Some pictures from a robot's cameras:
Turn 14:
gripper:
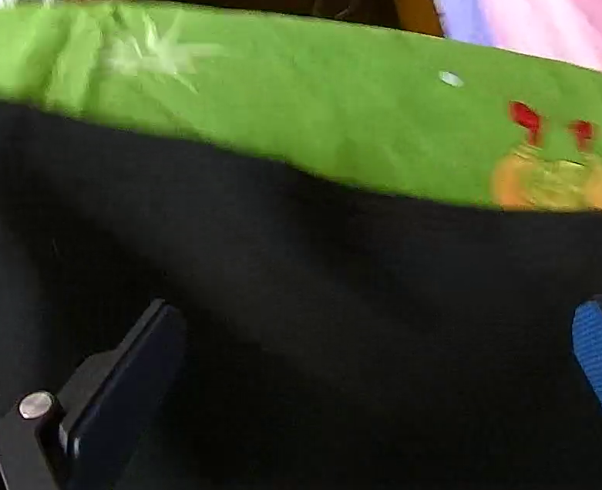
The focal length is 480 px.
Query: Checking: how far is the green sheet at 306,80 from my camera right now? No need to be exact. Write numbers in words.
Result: twenty-three centimetres
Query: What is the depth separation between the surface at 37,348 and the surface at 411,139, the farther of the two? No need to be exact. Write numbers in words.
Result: eight centimetres
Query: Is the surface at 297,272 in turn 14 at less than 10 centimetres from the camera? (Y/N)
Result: N
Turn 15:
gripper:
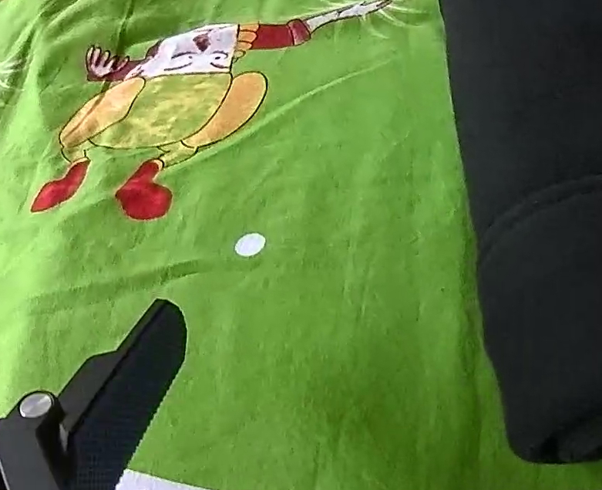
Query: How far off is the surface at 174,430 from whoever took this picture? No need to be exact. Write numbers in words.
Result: thirteen centimetres
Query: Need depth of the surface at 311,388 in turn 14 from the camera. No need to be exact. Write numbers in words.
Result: seventeen centimetres
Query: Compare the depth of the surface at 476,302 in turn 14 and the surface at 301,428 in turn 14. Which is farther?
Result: the surface at 476,302 in turn 14
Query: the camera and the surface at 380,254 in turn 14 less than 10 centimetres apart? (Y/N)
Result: N
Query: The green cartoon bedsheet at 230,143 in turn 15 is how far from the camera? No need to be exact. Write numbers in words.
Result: nineteen centimetres
